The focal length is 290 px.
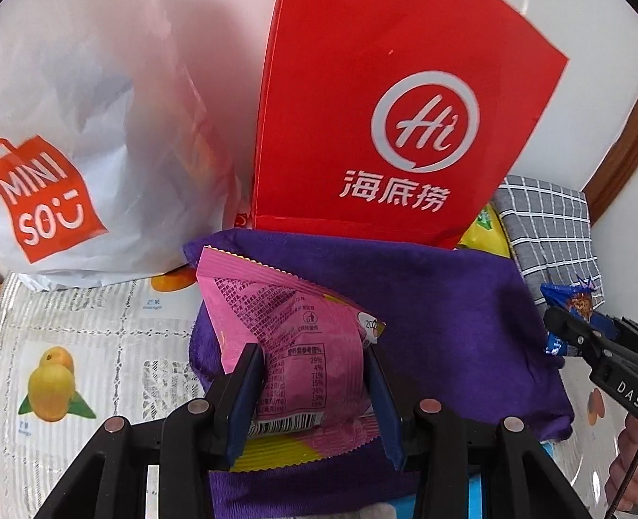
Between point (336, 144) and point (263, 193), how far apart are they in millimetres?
66

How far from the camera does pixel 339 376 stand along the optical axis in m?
0.11

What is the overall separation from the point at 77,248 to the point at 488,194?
13.73 inches

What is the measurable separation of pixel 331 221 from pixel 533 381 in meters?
0.28

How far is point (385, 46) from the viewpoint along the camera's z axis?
13.2 cm

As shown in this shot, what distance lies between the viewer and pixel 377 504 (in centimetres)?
12.2

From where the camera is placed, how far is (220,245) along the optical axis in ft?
0.70

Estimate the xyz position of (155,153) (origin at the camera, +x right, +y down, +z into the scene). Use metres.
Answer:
(-0.094, -0.063, 0.141)

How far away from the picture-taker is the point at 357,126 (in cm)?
17.7

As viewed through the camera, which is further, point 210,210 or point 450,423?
point 210,210

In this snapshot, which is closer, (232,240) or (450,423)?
(450,423)

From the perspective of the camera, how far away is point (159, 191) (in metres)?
0.16

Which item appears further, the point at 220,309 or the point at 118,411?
the point at 118,411

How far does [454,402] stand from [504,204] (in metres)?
0.25

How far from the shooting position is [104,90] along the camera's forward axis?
0.300 ft

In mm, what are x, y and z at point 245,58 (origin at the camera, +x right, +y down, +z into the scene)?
(-65, -183, 210)

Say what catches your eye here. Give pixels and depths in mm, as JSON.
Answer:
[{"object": "pink packet", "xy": [299, 337], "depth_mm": 110}, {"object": "purple cloth", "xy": [460, 308], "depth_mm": 274}]

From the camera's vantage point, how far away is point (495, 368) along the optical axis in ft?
0.77
